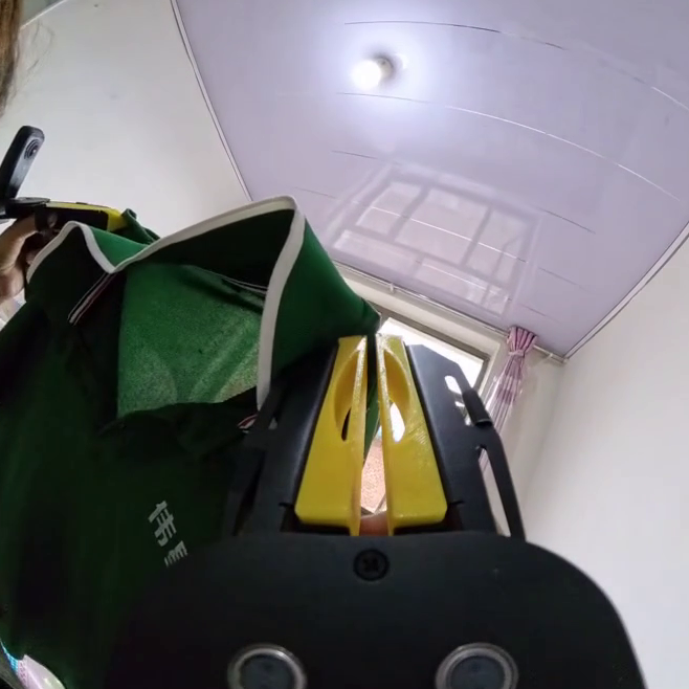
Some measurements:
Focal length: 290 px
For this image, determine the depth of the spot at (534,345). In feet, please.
Roughly 8.1 feet.
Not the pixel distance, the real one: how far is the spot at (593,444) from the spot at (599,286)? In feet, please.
Roughly 3.5 feet.
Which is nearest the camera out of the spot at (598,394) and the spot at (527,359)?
The spot at (598,394).
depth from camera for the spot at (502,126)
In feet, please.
Roughly 4.0 feet.
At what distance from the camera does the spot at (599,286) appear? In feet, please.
Roughly 5.0 feet.
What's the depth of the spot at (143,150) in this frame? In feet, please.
Roughly 7.0 feet.
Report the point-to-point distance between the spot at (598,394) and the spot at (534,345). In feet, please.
Roughly 3.5 feet.
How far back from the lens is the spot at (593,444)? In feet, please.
Roughly 4.3 feet.
